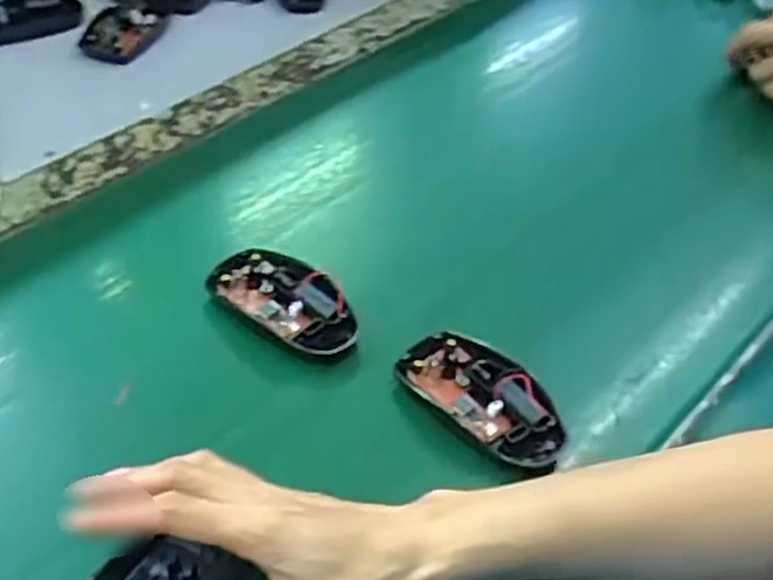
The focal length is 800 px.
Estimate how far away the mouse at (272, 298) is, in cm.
50.3
